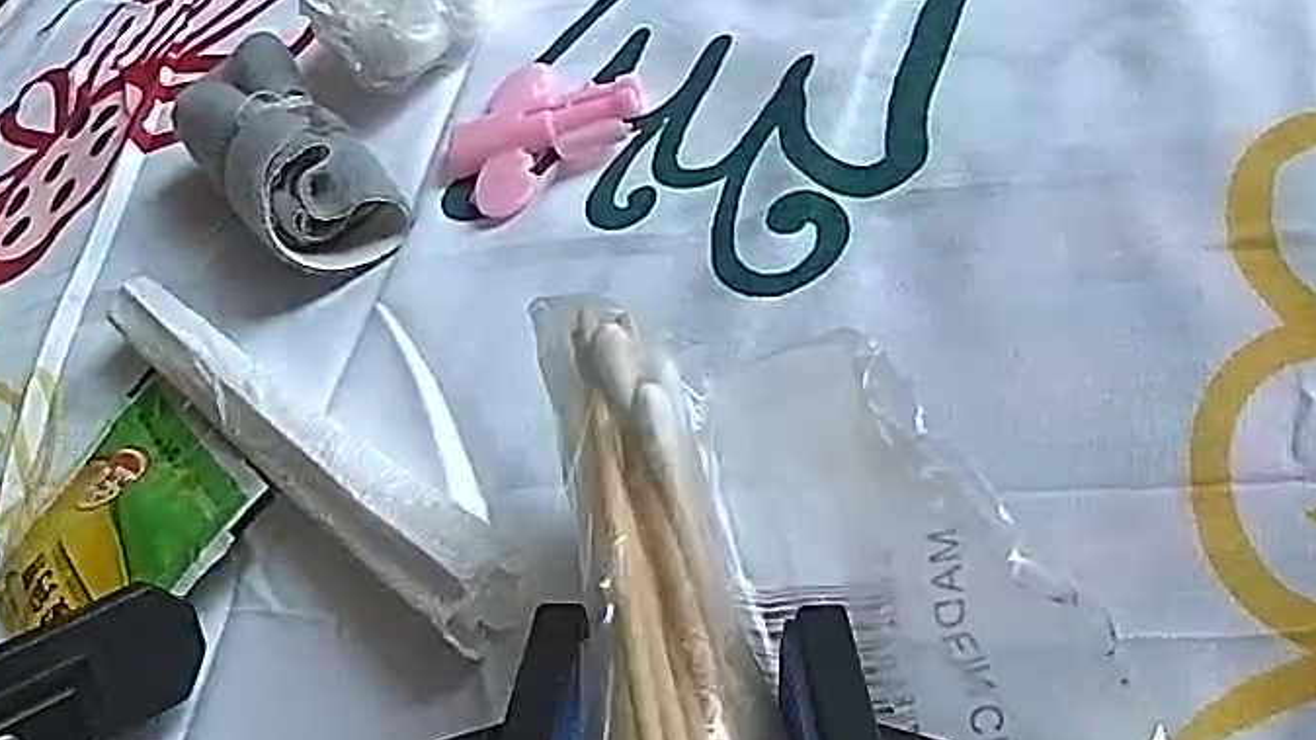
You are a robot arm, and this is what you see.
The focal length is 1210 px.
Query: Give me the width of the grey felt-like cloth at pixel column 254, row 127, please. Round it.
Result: 3 centimeters
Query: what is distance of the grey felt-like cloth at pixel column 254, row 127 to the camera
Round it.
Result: 23 centimeters
